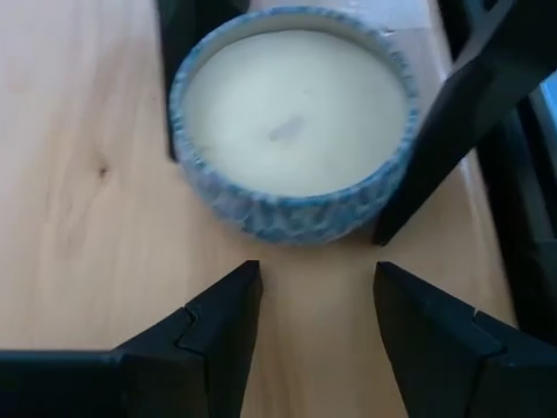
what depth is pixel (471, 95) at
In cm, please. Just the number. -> 8.0
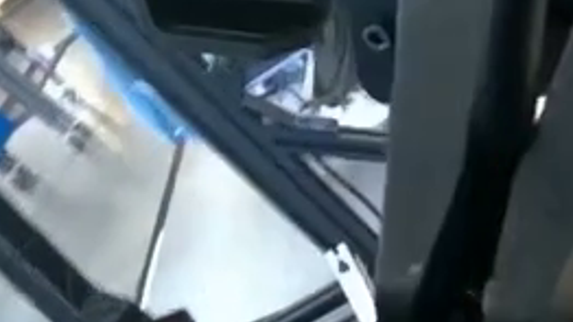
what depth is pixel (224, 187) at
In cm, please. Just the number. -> 316.0
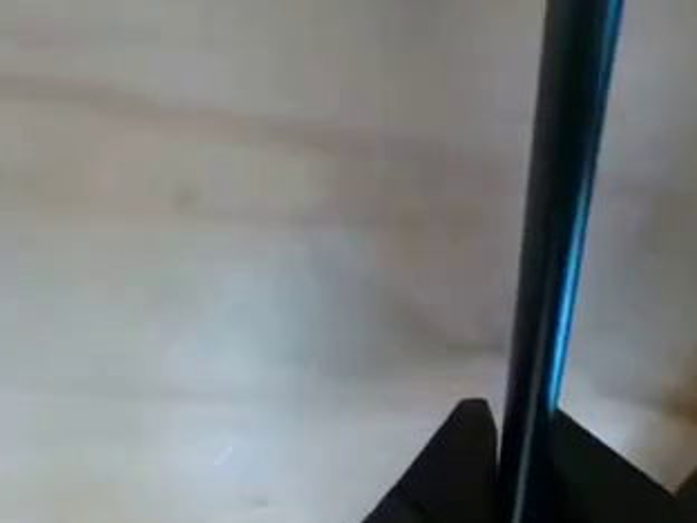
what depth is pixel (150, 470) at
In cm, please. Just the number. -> 12.0
